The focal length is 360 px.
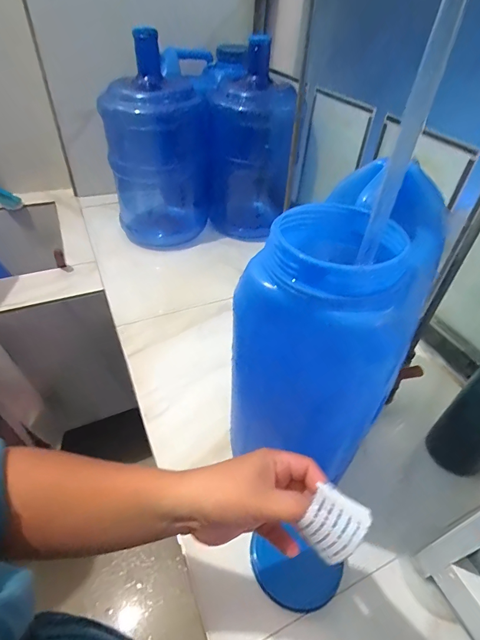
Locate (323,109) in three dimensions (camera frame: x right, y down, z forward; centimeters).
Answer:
(22.4, -56.5, 96.4)

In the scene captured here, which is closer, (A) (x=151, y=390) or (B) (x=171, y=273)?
(A) (x=151, y=390)

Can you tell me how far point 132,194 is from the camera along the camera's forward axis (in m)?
1.061

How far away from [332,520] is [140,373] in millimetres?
485

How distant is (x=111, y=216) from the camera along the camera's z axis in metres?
1.269

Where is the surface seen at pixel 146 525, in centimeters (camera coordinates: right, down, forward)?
(-8.4, 18.6, 32.3)

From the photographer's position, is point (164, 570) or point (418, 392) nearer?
point (418, 392)

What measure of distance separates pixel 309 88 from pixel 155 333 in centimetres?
71.9

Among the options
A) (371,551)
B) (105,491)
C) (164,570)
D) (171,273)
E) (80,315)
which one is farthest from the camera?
(164,570)

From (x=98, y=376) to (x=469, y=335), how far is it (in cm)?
94.3

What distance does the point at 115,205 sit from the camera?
124.0cm

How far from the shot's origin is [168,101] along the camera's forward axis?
32.95 inches

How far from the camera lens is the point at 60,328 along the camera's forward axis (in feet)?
2.975

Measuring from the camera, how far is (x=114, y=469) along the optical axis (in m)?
0.349

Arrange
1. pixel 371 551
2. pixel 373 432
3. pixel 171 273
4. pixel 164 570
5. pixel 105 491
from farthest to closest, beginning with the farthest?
pixel 164 570 > pixel 171 273 > pixel 373 432 > pixel 371 551 > pixel 105 491

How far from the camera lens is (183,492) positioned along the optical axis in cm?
32.2

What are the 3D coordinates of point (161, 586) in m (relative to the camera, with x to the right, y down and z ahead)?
(-0.259, 0.877, 1.178)

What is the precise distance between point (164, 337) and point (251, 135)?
0.557 metres

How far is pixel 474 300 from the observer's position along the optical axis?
2.224 feet

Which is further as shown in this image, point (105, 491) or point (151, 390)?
point (151, 390)

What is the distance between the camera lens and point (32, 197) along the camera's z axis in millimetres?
1217

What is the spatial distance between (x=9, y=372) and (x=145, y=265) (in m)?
0.421

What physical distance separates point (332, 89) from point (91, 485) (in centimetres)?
103.8
